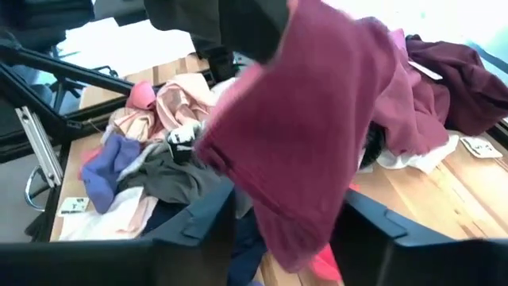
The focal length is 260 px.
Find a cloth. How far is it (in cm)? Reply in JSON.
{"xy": [119, 225], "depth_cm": 34.3}
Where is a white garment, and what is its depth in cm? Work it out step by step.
Position in the image: (425, 162)
Edge pixels: (384, 167), (455, 150)
Apparent span = sqrt((455 - 384)^2 + (167 - 150)^2) = 73 px
Actual span ≈ 10.7 cm
Distance = focal length * actual span / apparent span = 260 * 10.7 / 73 = 38.1 cm
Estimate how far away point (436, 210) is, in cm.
35.0
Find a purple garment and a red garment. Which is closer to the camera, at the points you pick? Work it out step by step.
Purple garment: pixel (103, 169), depth ≈ 41.4 cm
Red garment: pixel (479, 90), depth ≈ 36.1 cm
Depths: 36.1 < 41.4
Answer: red garment
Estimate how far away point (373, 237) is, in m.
0.066
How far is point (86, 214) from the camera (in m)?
0.417
